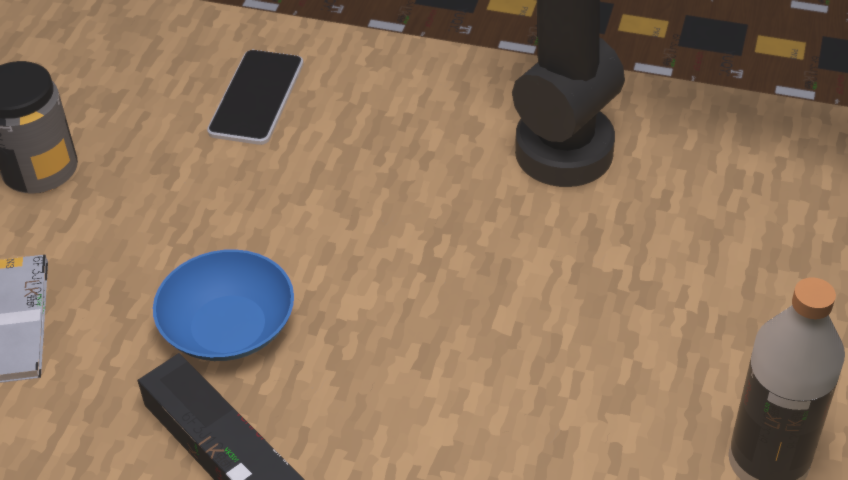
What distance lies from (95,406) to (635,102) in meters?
0.658

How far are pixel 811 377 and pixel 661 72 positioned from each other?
1.667m

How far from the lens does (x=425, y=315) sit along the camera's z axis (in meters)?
1.320

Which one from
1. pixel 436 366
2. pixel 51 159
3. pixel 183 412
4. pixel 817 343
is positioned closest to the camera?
pixel 817 343

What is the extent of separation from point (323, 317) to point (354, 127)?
26.5 centimetres

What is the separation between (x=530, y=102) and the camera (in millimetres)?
1380

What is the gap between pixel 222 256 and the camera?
1.334m

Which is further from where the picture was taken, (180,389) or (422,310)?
(422,310)

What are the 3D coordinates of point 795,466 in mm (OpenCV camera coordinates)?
(306, 187, 1152)

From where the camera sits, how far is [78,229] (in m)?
1.408

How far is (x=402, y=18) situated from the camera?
110.25 inches

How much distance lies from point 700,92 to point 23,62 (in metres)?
0.715

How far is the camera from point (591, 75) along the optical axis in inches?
53.46

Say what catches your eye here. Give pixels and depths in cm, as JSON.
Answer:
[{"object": "bowl", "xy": [223, 304], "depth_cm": 133.0}, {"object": "phone", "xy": [256, 97], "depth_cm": 152.5}]

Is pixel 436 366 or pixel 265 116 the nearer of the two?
pixel 436 366

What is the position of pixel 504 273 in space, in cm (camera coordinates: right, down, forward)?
(7.8, 3.2, 135.4)

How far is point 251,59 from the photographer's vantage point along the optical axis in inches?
61.78

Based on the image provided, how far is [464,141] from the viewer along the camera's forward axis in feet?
4.860
